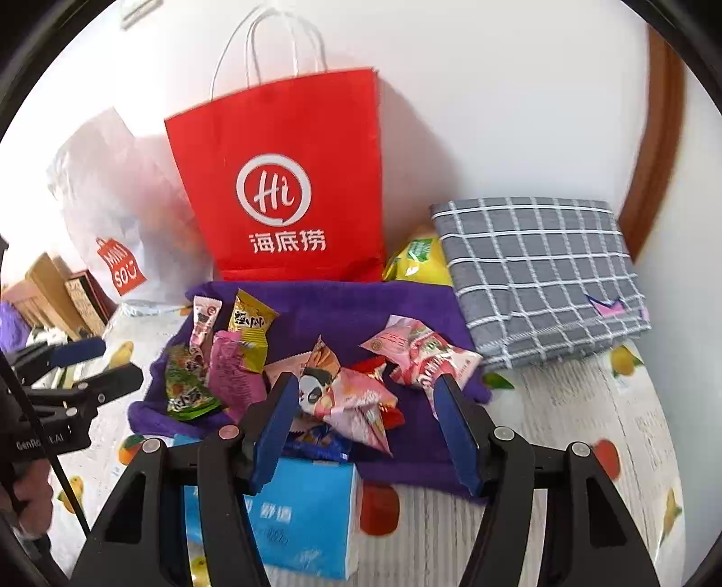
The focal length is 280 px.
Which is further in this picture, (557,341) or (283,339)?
(283,339)

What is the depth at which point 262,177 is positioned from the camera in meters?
0.248

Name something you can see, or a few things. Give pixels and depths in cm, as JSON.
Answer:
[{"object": "checked grey cloth", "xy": [537, 271], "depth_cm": 30.9}, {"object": "blue tissue box", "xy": [307, 515], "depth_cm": 13.7}]

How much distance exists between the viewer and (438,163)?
0.333 meters

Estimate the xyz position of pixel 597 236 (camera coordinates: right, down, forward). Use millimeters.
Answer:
(362, -110, 315)

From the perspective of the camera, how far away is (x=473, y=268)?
30.1 centimetres

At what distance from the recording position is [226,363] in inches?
8.42

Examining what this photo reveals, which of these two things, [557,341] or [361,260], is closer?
[557,341]

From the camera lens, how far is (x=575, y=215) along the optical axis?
1.055 feet

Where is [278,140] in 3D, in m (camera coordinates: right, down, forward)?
(-0.084, -0.159, 0.221)

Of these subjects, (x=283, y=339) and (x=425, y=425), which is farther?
(x=283, y=339)

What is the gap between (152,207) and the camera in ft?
0.858

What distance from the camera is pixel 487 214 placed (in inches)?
13.14

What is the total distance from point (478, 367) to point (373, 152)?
8.85 inches

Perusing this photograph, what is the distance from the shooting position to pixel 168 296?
0.335 metres

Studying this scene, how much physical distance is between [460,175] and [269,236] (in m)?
0.267

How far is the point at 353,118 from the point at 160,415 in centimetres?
34.0

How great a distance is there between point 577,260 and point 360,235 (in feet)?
1.020
